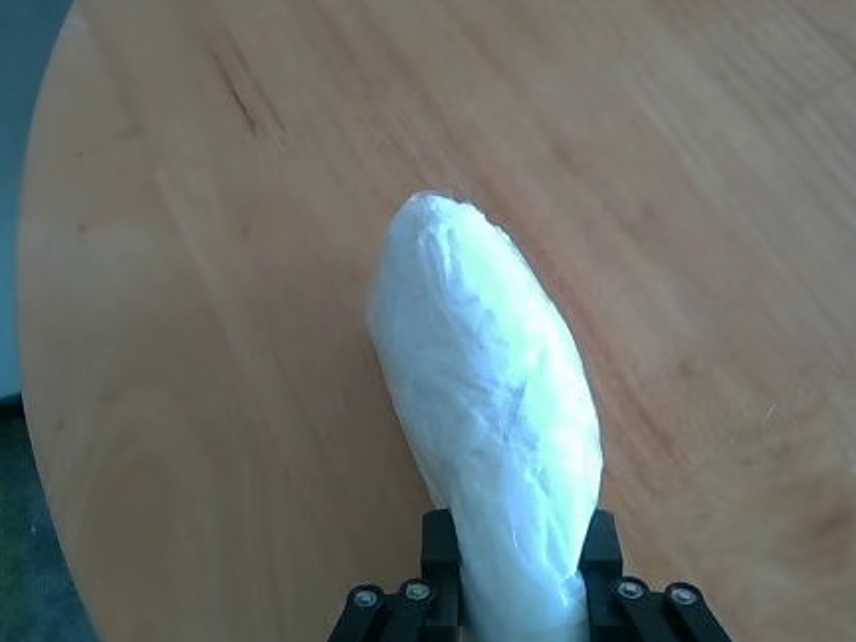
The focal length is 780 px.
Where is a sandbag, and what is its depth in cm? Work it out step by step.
Position in the image: (490, 417)
Edges: (415, 458), (594, 407)
Size in pixels = sqrt((594 - 415)^2 + (458 - 407)^2) = 186 px
Real size: about 4.1 cm
Depth = focal length * real size / size in pixels = 780 * 4.1 / 186 = 17.2 cm
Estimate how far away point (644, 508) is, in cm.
20.5
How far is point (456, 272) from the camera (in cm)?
17.1
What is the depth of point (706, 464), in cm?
21.0
